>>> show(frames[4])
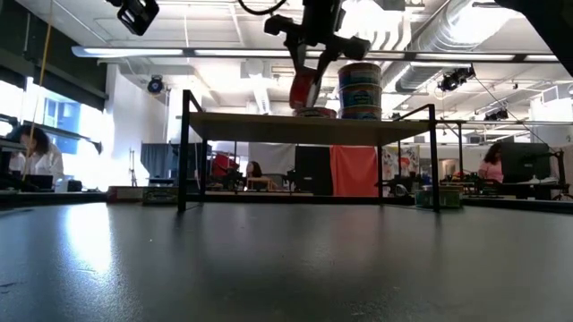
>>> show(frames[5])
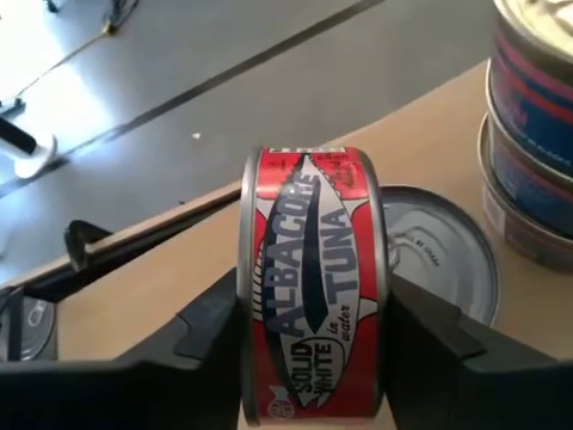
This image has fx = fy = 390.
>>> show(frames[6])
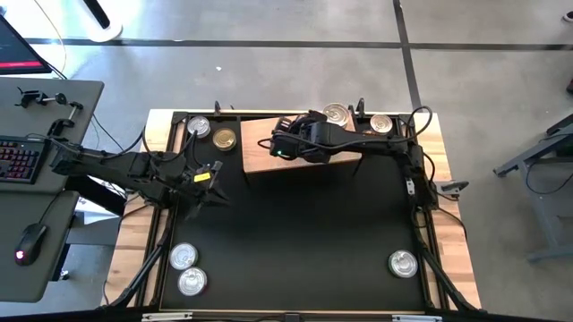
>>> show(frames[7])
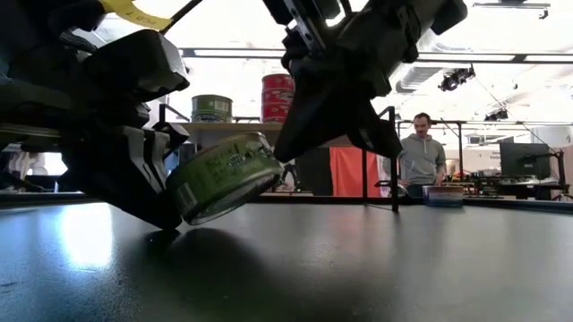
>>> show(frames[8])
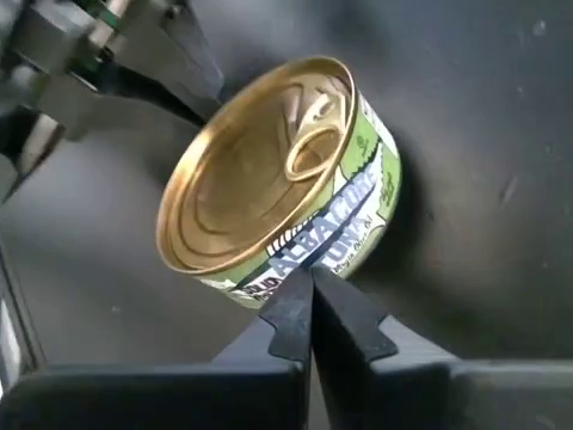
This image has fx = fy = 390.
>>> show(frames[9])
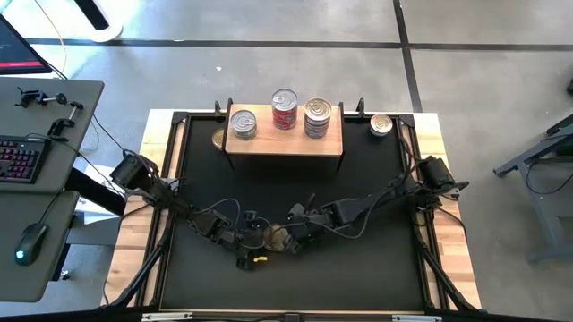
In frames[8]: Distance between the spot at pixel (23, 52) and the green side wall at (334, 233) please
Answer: Roughly 0.4ft.
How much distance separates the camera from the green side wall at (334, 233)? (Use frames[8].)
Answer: I'd say 0.4ft.
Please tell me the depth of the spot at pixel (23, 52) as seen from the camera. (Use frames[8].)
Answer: About 0.4ft from the camera.
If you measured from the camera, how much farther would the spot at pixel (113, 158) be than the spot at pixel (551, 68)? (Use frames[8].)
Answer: By about 0.4ft.
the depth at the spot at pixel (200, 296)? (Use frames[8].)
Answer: About 0.6ft from the camera.
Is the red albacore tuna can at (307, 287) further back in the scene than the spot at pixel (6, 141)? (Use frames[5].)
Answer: no
